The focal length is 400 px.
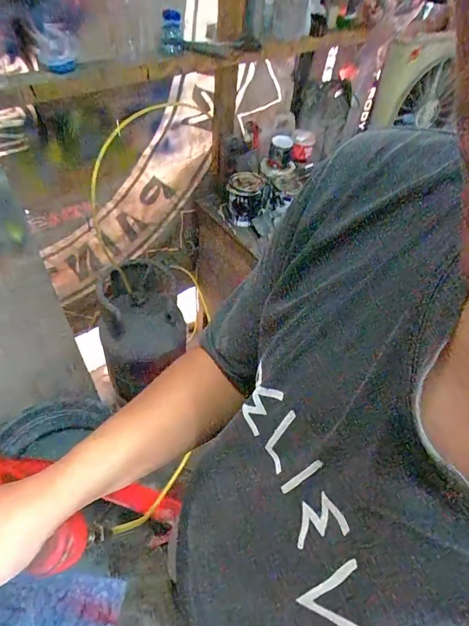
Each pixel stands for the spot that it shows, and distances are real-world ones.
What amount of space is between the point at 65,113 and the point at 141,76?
0.677 ft

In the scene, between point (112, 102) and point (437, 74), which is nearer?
point (112, 102)

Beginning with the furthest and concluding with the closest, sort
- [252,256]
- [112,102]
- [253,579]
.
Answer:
1. [252,256]
2. [112,102]
3. [253,579]

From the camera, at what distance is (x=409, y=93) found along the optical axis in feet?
4.42

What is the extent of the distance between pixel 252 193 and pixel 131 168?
37.0cm

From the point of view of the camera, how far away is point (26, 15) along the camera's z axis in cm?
79.1

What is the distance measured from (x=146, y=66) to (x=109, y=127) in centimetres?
21.4

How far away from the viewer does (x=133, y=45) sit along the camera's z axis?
0.88 m

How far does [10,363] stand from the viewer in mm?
1315

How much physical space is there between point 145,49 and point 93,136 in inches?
11.08

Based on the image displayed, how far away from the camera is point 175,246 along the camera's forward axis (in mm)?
1477

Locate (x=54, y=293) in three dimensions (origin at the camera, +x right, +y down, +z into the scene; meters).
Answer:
(-0.583, -0.062, 1.295)

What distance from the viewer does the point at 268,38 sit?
1.27 m

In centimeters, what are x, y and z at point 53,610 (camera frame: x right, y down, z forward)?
(-22.9, 37.5, 50.4)

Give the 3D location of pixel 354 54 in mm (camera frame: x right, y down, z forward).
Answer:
(439, -949, 1469)

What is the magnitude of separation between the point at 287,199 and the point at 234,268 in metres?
0.28

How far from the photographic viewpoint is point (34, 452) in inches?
56.35

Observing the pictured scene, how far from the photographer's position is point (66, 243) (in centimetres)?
122.7

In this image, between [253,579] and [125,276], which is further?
[125,276]

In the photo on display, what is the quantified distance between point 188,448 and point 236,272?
39.64 inches

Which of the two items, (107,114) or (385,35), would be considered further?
(385,35)

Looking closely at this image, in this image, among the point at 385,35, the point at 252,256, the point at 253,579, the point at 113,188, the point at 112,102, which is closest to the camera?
the point at 253,579

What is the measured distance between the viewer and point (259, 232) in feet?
4.17
